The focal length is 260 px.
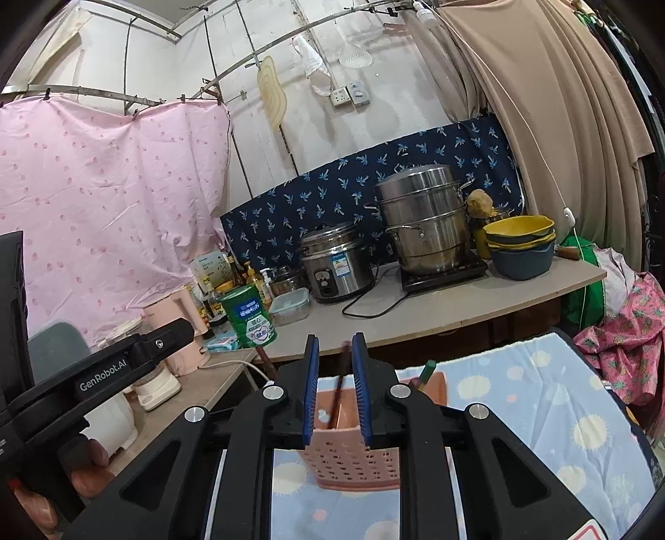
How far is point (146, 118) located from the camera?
0.773m

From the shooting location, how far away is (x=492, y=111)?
2.571ft

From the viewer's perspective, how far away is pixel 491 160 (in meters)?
0.815

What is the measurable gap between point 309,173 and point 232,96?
2.394 ft

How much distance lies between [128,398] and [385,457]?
0.791m

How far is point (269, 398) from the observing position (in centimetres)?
7.0

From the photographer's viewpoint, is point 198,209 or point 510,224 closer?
point 510,224

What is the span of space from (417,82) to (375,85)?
0.691 feet

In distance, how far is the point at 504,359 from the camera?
0.390 meters

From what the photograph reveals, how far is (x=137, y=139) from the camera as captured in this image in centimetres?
76.0

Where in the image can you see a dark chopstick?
(338,391)

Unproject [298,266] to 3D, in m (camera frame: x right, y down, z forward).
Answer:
(-0.174, -0.060, 1.252)

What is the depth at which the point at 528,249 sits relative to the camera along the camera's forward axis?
527mm

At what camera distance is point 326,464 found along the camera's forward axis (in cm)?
24.9

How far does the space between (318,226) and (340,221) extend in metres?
0.103

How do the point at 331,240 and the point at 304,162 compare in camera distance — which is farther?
the point at 304,162

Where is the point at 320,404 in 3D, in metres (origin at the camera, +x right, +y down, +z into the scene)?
(-0.017, 0.153, 0.288)

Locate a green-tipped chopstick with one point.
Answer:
[427,370]
